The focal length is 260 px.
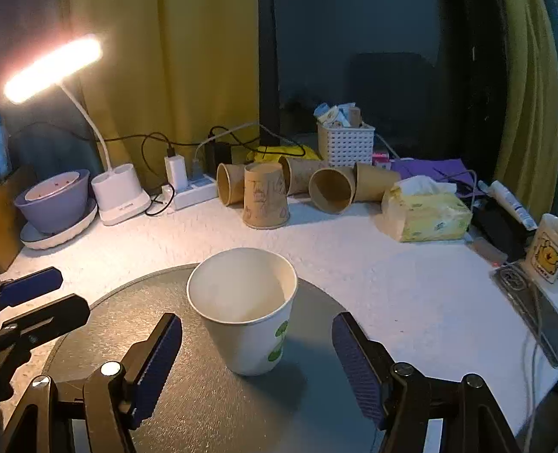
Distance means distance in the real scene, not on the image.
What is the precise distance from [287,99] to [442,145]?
31.35 inches

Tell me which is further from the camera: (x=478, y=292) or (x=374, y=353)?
(x=478, y=292)

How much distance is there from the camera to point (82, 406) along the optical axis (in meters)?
0.05

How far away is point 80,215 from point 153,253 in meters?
0.20

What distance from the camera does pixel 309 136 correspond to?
2.056 feet

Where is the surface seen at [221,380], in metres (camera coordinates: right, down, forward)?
(-0.044, 0.121, 0.180)

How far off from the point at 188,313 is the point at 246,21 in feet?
1.53

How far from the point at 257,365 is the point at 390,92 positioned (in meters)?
0.85

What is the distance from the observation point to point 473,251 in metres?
0.31

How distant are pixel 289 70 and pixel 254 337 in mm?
577

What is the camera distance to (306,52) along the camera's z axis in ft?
1.74

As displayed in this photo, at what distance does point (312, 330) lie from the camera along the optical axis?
0.23 metres

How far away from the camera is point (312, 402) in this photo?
0.16 metres

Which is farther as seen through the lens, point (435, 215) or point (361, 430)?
point (435, 215)

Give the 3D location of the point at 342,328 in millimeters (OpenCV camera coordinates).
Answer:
(27, 43, 104)

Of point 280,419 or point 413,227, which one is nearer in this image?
point 280,419

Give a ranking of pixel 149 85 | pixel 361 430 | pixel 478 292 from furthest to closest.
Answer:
1. pixel 149 85
2. pixel 478 292
3. pixel 361 430

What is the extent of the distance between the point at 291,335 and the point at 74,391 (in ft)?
0.62

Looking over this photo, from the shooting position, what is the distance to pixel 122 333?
211 mm

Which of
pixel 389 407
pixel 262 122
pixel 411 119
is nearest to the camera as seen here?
pixel 389 407

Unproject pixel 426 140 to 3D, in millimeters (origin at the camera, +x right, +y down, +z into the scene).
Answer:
(605, -357, 917)

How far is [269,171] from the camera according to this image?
13.90 inches

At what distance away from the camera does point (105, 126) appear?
0.38m
